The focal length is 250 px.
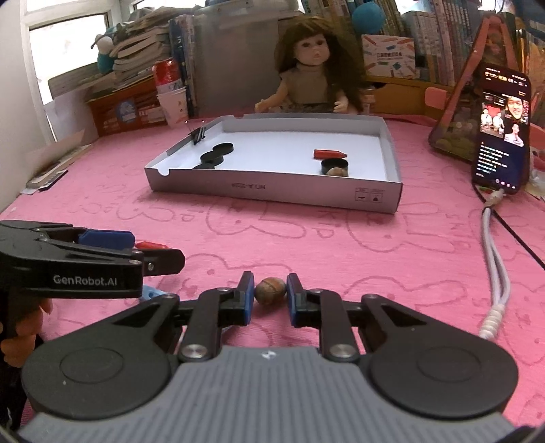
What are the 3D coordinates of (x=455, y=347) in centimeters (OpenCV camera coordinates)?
(5.0, 3.5, 4.8)

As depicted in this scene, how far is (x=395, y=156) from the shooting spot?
257 millimetres

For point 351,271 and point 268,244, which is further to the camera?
point 268,244

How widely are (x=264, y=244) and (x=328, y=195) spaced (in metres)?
0.078

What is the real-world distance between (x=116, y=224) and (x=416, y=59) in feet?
2.043

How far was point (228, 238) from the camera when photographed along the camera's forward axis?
0.749 feet

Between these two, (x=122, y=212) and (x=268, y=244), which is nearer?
(x=268, y=244)

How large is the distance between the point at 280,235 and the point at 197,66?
55.7 cm

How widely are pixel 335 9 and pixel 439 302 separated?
0.617 metres

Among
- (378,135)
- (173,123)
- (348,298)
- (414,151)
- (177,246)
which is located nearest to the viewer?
(348,298)

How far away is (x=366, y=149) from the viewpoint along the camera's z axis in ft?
1.147

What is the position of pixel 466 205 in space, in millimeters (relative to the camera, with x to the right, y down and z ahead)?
(224, -14, 225)

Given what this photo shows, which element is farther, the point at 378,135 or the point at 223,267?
the point at 378,135

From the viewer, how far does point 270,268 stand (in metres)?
0.196

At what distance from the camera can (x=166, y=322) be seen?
0.074 meters

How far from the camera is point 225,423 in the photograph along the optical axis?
0.113ft

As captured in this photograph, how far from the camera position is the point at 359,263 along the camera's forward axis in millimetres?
189

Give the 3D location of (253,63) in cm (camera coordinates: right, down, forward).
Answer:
(-4.0, -36.5, 52.2)

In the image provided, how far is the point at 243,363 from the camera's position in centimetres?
5.2

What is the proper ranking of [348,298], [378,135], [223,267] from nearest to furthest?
[348,298] < [223,267] < [378,135]

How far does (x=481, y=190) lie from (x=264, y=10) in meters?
0.569

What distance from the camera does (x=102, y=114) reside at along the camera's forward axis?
0.693 meters

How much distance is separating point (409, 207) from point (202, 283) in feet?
0.694
